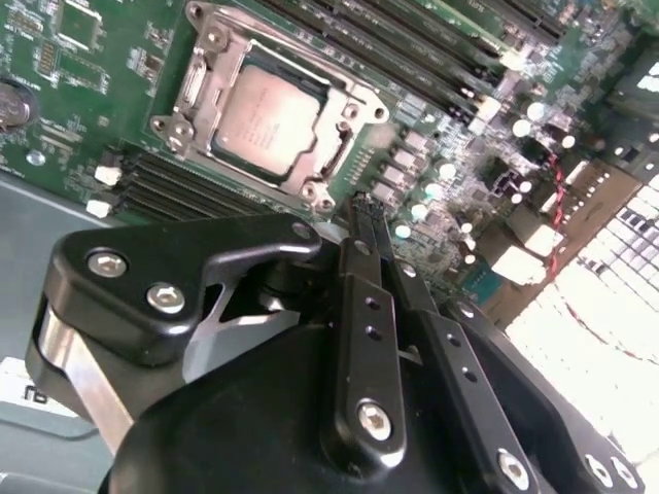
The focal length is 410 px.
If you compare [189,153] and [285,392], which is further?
[189,153]

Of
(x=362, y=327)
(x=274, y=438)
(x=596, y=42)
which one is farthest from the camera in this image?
(x=596, y=42)

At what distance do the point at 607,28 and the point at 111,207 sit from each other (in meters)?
0.253

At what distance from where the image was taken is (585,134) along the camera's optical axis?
207 millimetres

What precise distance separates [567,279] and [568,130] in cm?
7.6

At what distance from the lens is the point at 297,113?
19.3 cm

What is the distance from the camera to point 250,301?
0.108 m

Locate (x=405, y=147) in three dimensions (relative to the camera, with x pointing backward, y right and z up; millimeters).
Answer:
(-208, 39, 50)

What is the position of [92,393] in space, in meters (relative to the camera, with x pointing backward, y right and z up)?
(-0.068, -0.040, -0.025)

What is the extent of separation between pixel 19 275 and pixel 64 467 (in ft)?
0.285

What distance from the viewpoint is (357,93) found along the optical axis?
0.194m

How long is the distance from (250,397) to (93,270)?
35 millimetres

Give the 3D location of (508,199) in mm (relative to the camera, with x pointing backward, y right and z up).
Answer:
(-226, 100, 25)

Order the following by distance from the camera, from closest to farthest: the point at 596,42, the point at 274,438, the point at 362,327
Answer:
the point at 274,438
the point at 362,327
the point at 596,42

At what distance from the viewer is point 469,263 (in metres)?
0.249

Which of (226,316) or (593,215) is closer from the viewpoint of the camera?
(226,316)

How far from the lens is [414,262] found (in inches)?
9.75

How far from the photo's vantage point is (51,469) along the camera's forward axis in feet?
0.432

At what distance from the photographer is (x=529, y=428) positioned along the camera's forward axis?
3.57 inches

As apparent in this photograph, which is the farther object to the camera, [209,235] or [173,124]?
[173,124]

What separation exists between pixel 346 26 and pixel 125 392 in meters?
0.170

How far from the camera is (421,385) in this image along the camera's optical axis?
3.34 inches

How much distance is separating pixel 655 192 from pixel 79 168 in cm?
28.0
